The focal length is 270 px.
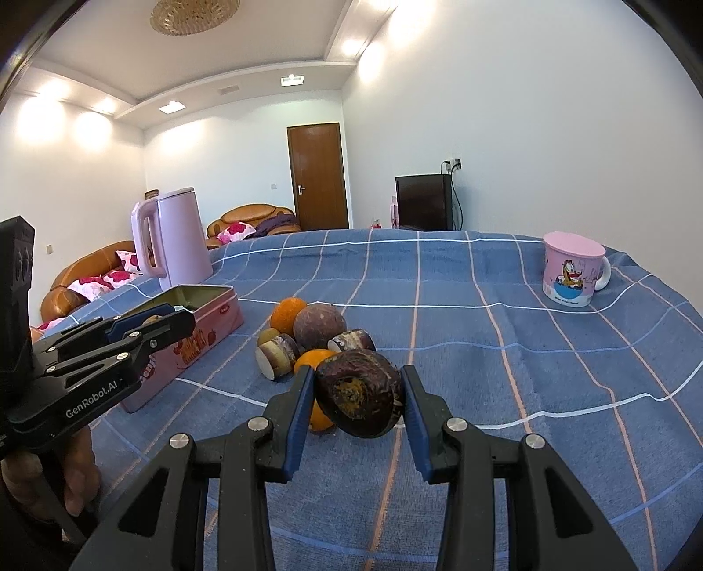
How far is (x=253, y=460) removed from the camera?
0.058 metres

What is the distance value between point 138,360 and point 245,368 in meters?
0.139

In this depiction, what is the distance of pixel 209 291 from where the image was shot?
0.341m

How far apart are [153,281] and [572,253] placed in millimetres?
813

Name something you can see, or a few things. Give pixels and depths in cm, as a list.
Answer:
- tin (206, 307): 27.0 cm
- blue checked cloth (483, 316): 28.2 cm
- dark brown-purple fruit (359, 397): 10.1 cm

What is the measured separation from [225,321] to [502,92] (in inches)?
60.57

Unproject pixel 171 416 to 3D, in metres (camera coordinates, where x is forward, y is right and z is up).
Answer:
(0.175, -0.155, -0.096)

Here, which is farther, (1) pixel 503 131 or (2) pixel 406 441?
(1) pixel 503 131

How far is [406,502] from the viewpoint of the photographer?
0.113 metres

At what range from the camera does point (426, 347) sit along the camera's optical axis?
0.800 feet

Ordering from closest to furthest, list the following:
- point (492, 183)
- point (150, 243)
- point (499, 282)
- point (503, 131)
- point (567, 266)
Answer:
point (567, 266)
point (499, 282)
point (150, 243)
point (503, 131)
point (492, 183)

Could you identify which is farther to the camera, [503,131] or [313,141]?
[313,141]

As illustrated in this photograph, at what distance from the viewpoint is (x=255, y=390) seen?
20.9 cm

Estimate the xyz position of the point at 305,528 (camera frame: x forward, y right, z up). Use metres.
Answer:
(0.102, -0.026, -0.118)

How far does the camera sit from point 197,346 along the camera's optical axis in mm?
256

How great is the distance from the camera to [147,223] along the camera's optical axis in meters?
0.406

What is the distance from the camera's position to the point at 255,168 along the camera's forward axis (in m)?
3.729

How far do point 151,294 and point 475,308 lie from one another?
2.078 feet
